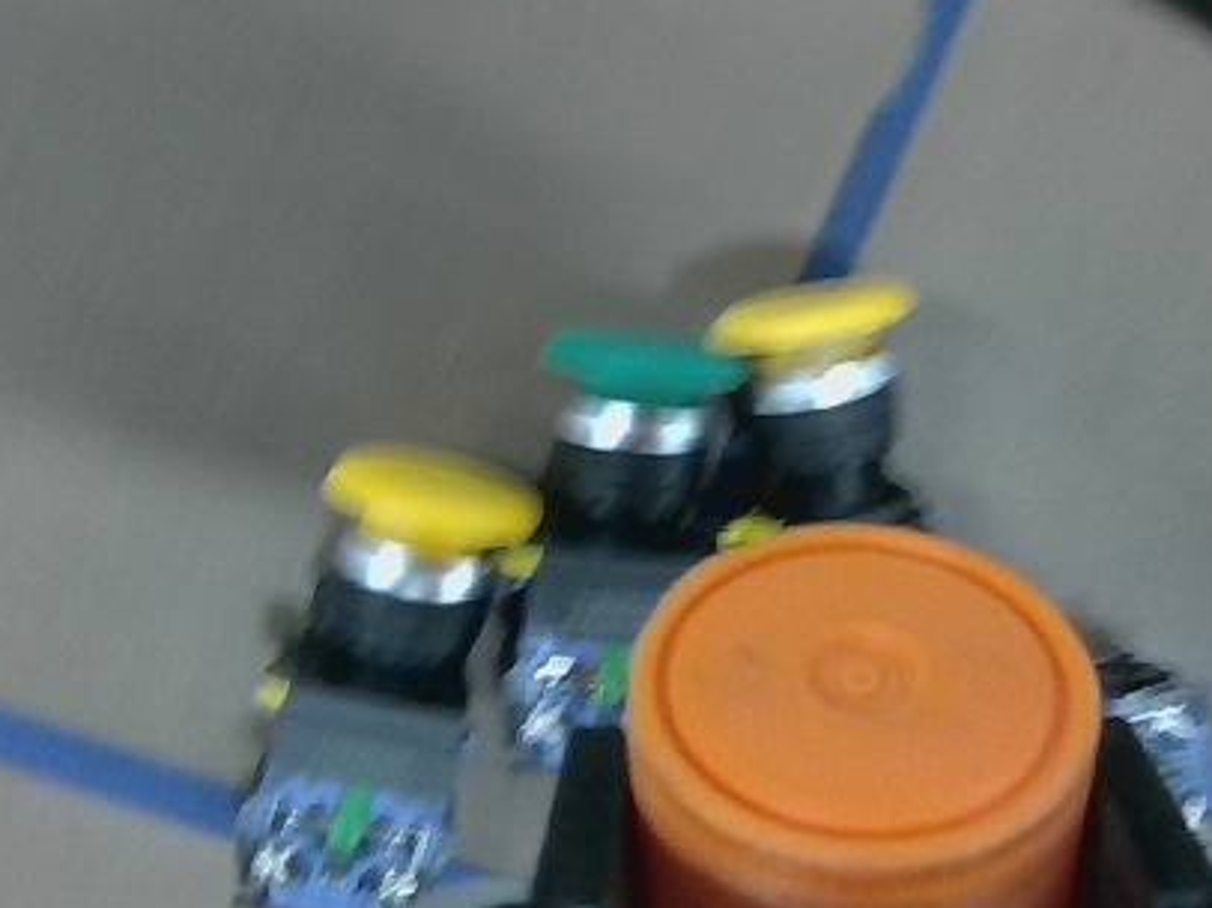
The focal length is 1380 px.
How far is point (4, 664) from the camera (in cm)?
27.5
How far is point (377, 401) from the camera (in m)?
0.286
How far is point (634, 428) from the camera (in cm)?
26.3
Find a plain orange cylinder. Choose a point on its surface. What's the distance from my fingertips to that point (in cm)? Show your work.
Where the fingertips would meet: at (844, 800), depth ≈ 16.0 cm
Plain orange cylinder: at (864, 715), depth ≈ 13.9 cm
Ahead = object depth − fingertip depth = 13.9 − 16.0 = -2.1 cm
Right of the fingertips ≈ 0.0 cm
Down from the fingertips ≈ -1.6 cm
Total distance = √(ahead² + right² + down²) = √((-2.1)² + 0.0² + (-1.6)²) = 2.6 cm
